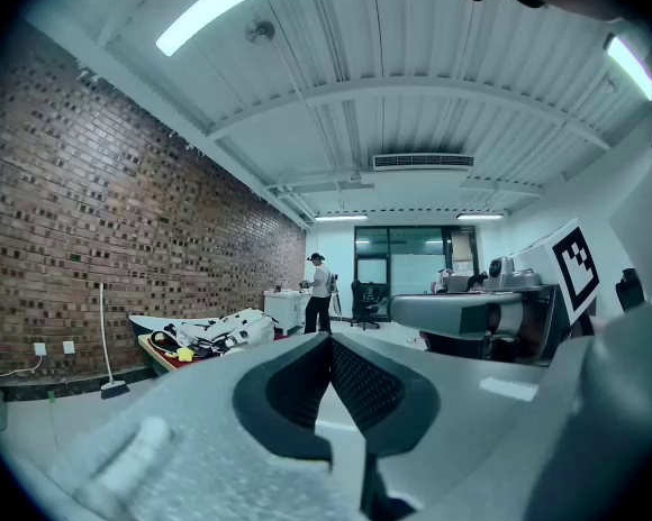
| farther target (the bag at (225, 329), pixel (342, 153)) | pixel (342, 153) |
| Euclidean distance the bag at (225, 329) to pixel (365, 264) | 3.99 metres |
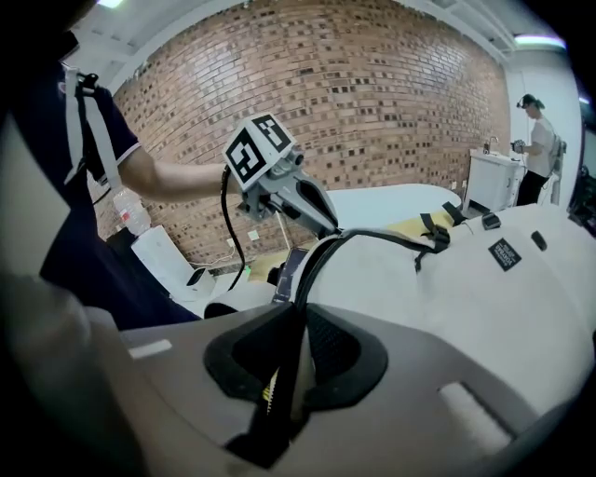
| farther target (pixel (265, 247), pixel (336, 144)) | pixel (265, 247) |
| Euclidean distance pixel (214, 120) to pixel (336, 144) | 0.90 metres |
